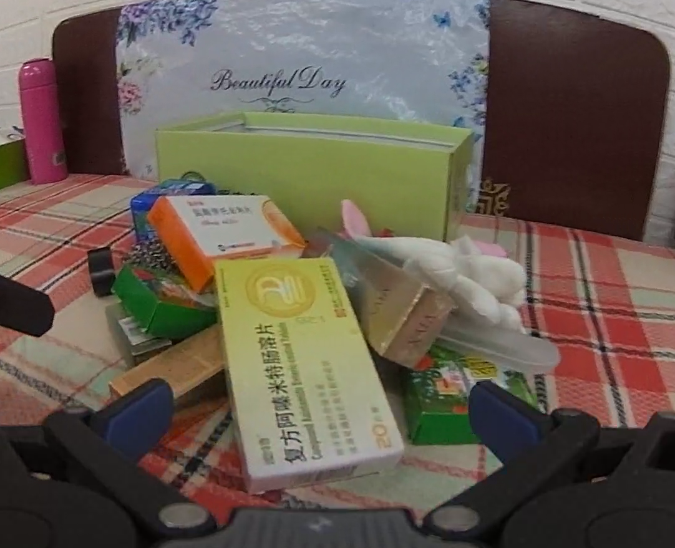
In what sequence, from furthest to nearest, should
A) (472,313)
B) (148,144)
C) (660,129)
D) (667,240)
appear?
1. (148,144)
2. (667,240)
3. (660,129)
4. (472,313)

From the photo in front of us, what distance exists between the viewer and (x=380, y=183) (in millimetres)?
341

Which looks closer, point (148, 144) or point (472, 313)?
point (472, 313)

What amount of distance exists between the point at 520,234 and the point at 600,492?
404mm

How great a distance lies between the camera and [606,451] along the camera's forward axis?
77mm

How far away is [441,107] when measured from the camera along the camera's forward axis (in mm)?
468

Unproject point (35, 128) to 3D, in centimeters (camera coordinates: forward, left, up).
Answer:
(56.5, 45.1, 21.9)

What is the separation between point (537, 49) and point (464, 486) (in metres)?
0.430

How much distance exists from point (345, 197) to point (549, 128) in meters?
0.256

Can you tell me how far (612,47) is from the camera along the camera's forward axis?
1.265 feet

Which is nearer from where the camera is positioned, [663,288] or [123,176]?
[663,288]

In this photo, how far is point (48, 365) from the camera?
0.761 ft

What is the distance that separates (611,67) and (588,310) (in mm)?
279

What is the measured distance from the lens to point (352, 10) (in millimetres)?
450

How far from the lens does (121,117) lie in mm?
580

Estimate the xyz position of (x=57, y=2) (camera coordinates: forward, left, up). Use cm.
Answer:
(55.7, 45.2, 44.5)

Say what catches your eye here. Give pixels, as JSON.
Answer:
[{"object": "pale yellow box", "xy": [299, 365]}]

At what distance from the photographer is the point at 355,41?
463 millimetres
